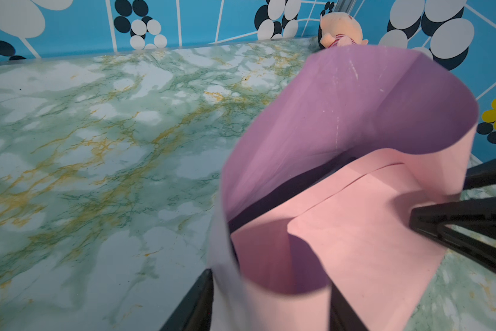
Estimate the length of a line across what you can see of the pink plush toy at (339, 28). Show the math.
Actual span ≈ 9.2 cm
Edge pixels: (321, 30), (360, 27)
Apparent span = √((360 − 321)² + (30 − 27)²) = 39 px
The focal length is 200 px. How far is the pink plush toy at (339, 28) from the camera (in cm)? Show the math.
Depth = focal length × actual span ÷ apparent span = 200 × 9.2 ÷ 39 = 47.2 cm
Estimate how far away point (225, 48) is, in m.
0.429
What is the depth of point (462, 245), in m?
0.114
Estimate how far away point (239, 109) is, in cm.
34.0
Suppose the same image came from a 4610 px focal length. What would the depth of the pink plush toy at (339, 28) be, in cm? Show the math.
Depth = focal length × actual span ÷ apparent span = 4610 × 9.2 ÷ 39 = 1087.5 cm
